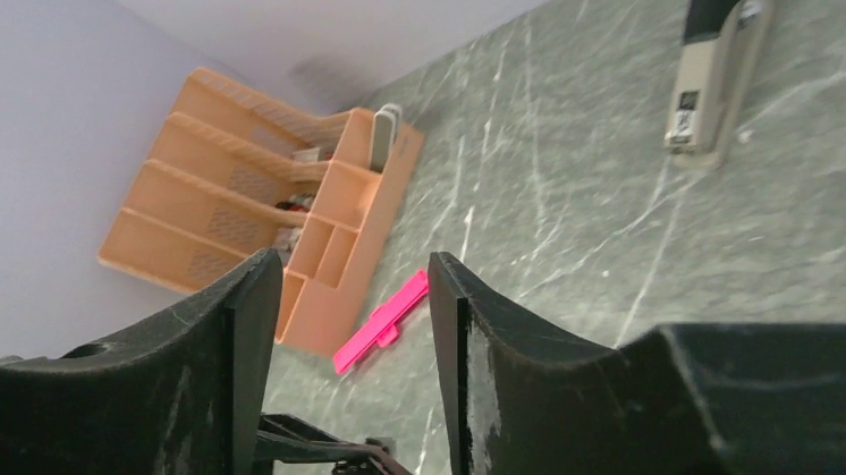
| TCP approach distance the stapler at [727, 18] | 25 cm. |
| the stapler at [727, 18] L-R distance from jaws | Right by 26 cm. |
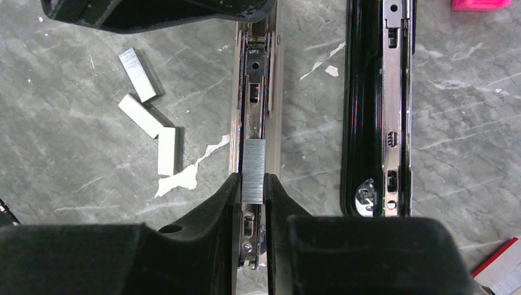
| TCP approach distance the strip at [131, 107] | 6 cm. |
| the strip at [131, 107] L-R distance from jaws | Left by 9 cm. |
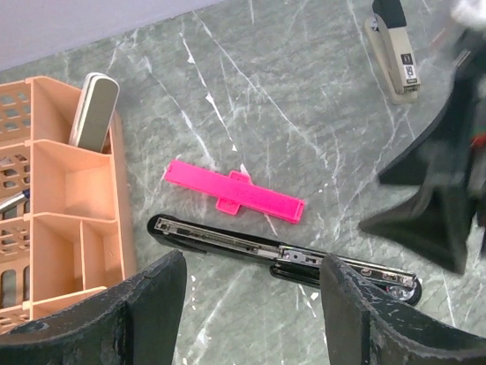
| TCP approach distance the stapler at [386, 35] | 40 cm. |
| the stapler at [386, 35] L-R distance from jaws | Right by 15 cm. |
